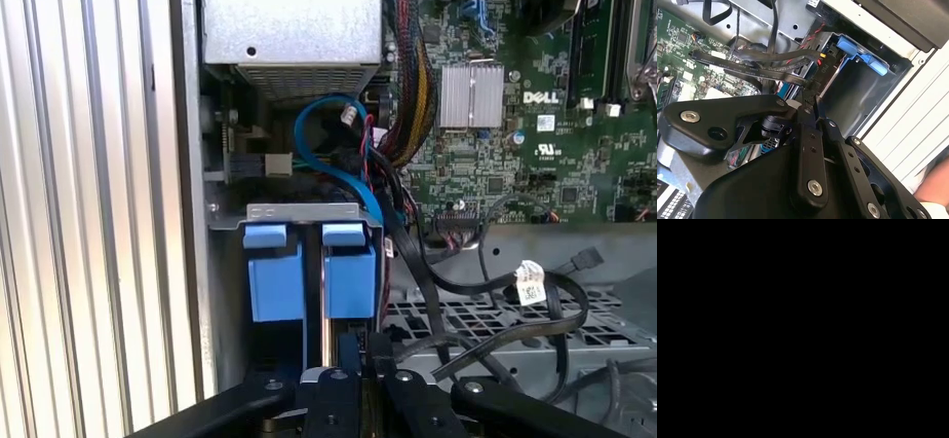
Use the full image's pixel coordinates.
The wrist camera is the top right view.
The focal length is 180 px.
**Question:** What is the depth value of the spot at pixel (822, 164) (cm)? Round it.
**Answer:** about 8cm

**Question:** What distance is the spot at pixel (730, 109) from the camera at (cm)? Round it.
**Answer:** about 9cm

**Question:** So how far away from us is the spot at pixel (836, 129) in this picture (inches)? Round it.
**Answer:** about 5in

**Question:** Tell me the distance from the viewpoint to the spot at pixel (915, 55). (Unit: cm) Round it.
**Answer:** about 14cm

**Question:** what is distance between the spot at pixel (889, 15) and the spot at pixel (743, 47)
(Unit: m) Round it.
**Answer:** about 0.20m

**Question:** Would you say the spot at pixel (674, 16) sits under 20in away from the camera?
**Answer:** yes

